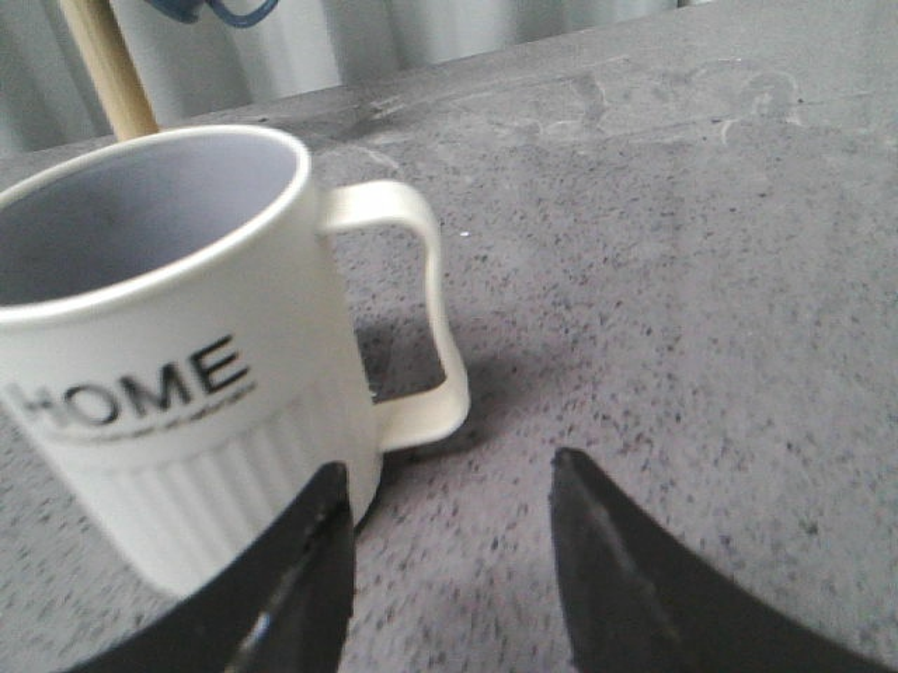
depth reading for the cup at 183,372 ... 129 mm
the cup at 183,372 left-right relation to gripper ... left
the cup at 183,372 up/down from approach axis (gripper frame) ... up 17 mm
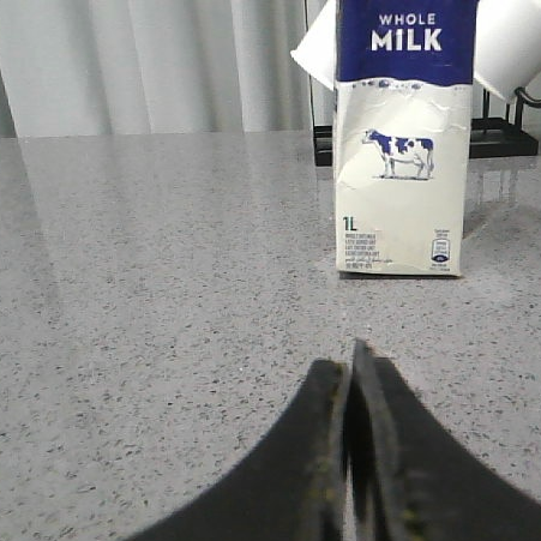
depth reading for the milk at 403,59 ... 299 mm
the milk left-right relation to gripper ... right
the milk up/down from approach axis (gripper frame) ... up 64 mm
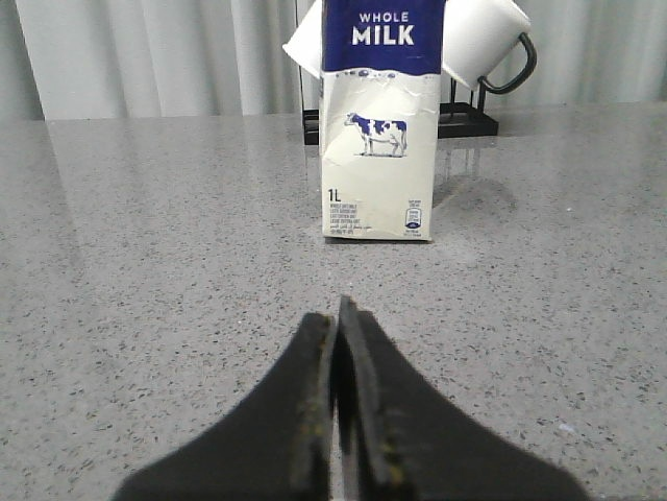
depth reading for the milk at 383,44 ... 296 mm
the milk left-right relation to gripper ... right
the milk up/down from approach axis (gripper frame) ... up 68 mm
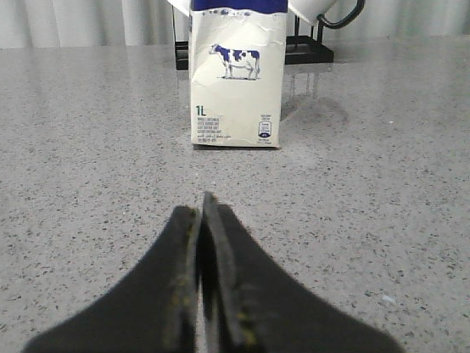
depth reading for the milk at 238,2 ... 301 mm
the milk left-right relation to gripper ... right
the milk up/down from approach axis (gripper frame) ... up 57 mm
